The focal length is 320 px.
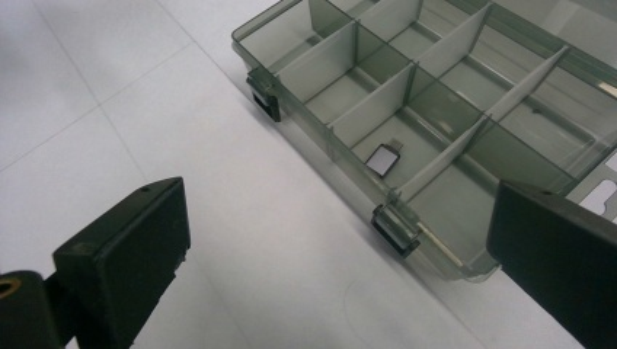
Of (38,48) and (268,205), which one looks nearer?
(268,205)

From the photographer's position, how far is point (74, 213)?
21.6 centimetres

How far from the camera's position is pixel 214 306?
0.589 feet

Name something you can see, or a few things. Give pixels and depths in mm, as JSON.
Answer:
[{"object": "thin pale stick", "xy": [441, 247], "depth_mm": 136}]

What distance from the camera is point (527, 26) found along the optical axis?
0.18 metres

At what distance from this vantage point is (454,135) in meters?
0.19

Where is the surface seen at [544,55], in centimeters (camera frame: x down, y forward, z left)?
(-6.9, 18.3, -13.8)

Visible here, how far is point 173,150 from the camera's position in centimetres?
22.5

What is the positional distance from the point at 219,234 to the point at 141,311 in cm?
12.8

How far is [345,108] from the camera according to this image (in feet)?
0.72

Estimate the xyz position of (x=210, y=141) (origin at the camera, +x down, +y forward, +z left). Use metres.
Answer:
(-0.023, 0.224, 0.069)

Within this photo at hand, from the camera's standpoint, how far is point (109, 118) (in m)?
0.24

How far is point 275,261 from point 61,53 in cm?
27.4

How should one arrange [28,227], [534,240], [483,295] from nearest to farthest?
1. [534,240]
2. [483,295]
3. [28,227]

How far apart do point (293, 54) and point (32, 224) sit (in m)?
0.22

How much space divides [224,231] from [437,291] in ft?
0.41

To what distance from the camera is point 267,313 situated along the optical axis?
17.4 centimetres

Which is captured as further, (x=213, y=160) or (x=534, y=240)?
(x=213, y=160)
